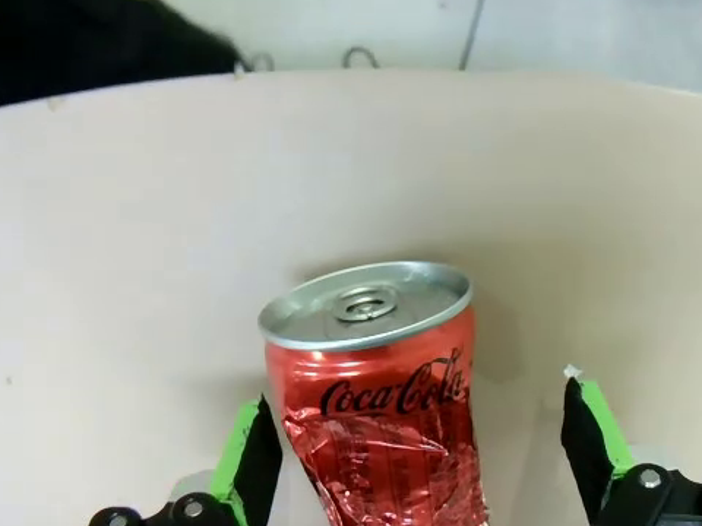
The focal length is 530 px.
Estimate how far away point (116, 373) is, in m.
0.166
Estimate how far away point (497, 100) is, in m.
0.135
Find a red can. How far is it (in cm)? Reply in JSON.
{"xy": [370, 342], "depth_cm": 11.1}
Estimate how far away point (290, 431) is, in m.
0.120
